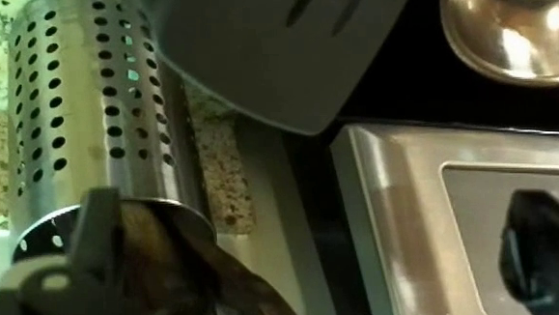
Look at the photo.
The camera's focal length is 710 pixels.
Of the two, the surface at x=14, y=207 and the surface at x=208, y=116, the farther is the surface at x=208, y=116.
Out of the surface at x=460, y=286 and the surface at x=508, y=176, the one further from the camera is the surface at x=508, y=176.
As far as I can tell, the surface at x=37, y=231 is 368 mm from the camera.
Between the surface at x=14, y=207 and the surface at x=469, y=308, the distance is 258 mm.
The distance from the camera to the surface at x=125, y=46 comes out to 427 mm.
